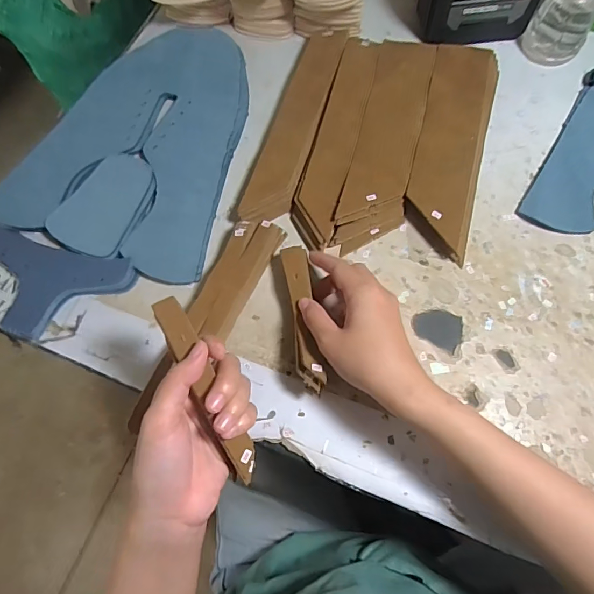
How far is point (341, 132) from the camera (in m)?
0.416
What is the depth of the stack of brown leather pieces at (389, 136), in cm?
42.4
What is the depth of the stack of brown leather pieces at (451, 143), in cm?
41.9
